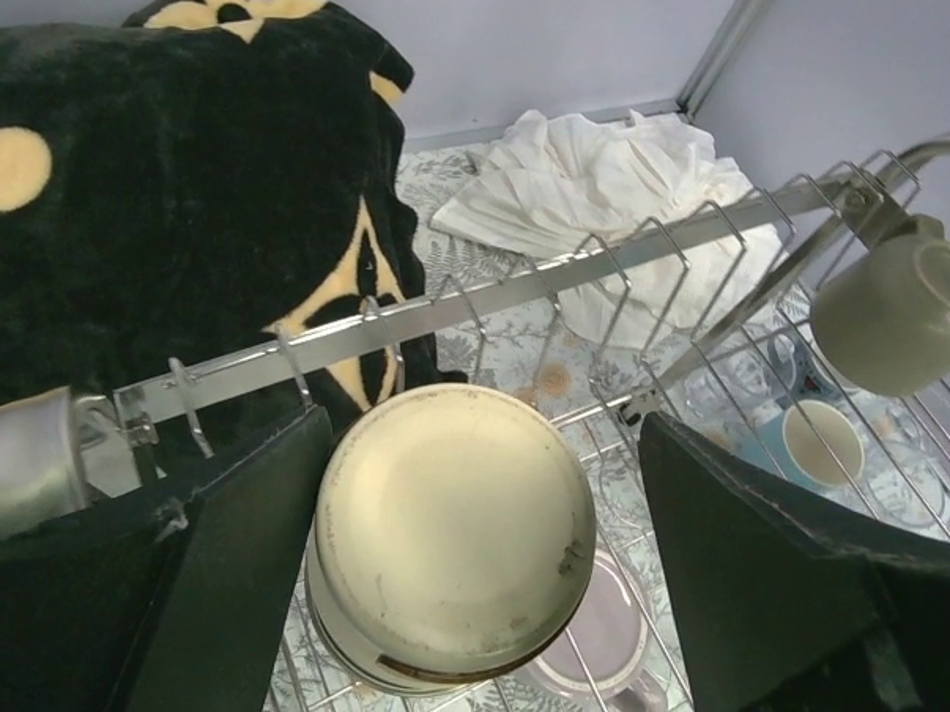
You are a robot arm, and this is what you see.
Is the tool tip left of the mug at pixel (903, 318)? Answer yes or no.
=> yes
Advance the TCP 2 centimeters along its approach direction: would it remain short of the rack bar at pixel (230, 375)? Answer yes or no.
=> yes
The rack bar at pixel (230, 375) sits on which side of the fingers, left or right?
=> left
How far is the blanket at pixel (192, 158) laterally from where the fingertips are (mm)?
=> 181 millimeters to the left
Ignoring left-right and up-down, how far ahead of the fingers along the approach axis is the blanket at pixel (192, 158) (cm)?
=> 25 centimeters
